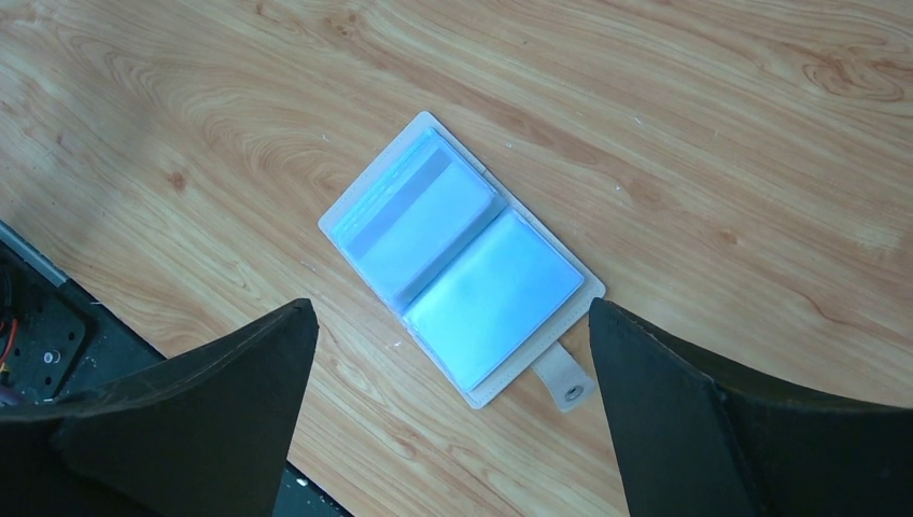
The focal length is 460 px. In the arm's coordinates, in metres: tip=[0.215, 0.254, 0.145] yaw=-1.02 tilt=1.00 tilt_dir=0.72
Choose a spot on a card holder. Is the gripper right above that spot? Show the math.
Card holder: pixel (486, 288)
Going straight down, the gripper lands at: (498, 308)
Gap right in the picture ≈ -0.007 m
Gap up in the picture ≈ 0.011 m
Picture right, in the arm's axes = (cos(yaw), sin(yaw)) = (cos(-1.02), sin(-1.02)) = (0.523, -0.852)
Picture up, in the arm's axes = (-sin(yaw), cos(yaw)) = (0.852, 0.523)
Move = gap right × picture right + gap up × picture up = -0.007 × (0.523, -0.852) + 0.011 × (0.852, 0.523) = (0.006, 0.012) m
New position = tip + move = (0.215, 0.254) + (0.006, 0.012) = (0.221, 0.266) m
Distance to move = √(0.006² + 0.012²) = 0.013 m
Lined up (within 0.02 m)? 0.013 < 0.02, so yes
